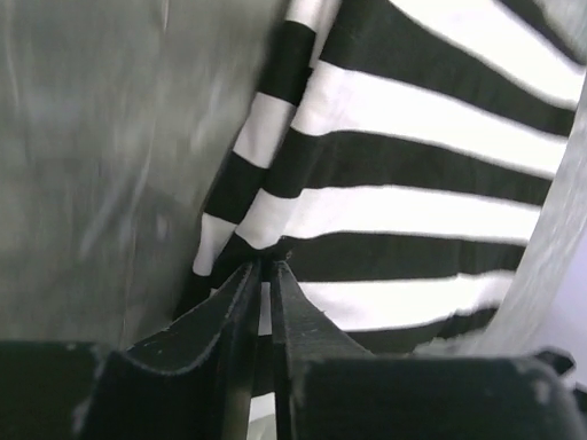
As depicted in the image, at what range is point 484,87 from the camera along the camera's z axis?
206 mm

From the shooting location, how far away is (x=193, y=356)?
2.86 inches

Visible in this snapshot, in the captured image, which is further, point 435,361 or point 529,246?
point 529,246

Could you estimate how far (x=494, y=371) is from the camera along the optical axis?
1.31 inches

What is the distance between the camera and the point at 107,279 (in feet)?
0.393

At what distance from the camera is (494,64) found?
8.08 inches

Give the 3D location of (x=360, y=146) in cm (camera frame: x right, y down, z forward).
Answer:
(2.4, -2.6, 15.9)

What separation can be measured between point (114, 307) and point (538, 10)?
233 mm

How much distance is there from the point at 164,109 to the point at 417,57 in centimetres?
9.8

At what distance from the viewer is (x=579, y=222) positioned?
52.3 cm

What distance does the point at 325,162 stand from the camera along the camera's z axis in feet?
0.487

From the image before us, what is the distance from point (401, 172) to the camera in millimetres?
183

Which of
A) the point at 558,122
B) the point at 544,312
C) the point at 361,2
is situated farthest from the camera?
the point at 544,312

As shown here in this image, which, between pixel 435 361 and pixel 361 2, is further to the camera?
pixel 361 2

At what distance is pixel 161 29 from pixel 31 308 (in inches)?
2.95

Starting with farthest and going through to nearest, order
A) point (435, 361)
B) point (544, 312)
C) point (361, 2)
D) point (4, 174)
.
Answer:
1. point (544, 312)
2. point (361, 2)
3. point (4, 174)
4. point (435, 361)

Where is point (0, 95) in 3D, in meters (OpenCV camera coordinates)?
(-0.059, -0.025, 0.087)

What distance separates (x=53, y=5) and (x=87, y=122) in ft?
0.081

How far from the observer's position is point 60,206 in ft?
0.340

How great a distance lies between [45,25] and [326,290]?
0.124m

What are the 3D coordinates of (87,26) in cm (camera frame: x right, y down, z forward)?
(-4.4, -4.1, 9.3)

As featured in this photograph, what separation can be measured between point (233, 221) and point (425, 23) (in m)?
0.099

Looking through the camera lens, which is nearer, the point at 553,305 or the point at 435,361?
the point at 435,361
